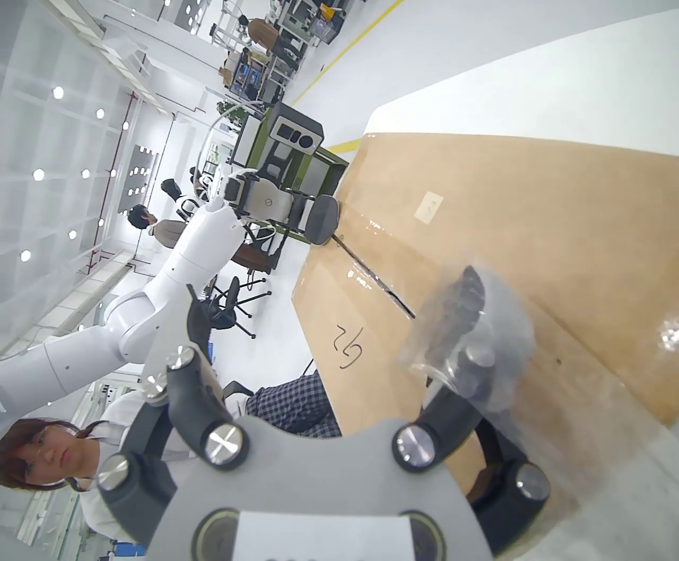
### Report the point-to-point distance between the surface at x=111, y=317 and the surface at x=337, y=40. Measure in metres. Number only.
4.48

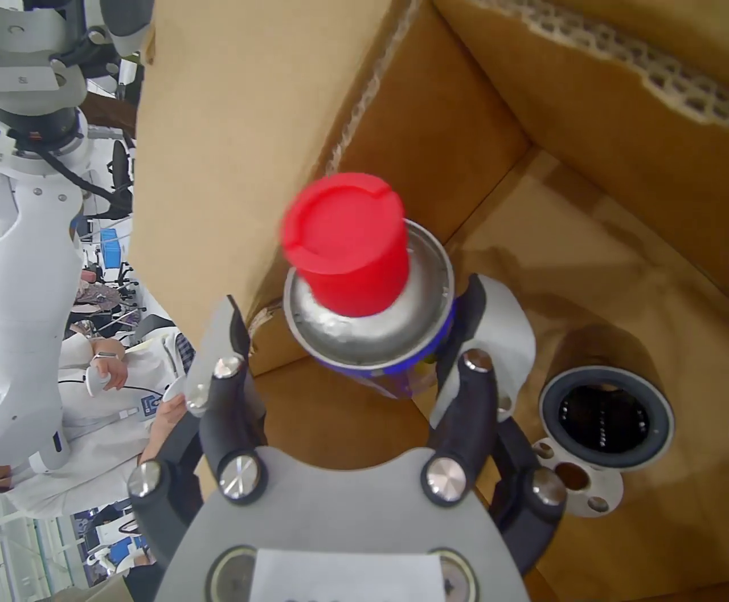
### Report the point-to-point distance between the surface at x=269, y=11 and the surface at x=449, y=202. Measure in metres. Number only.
0.12

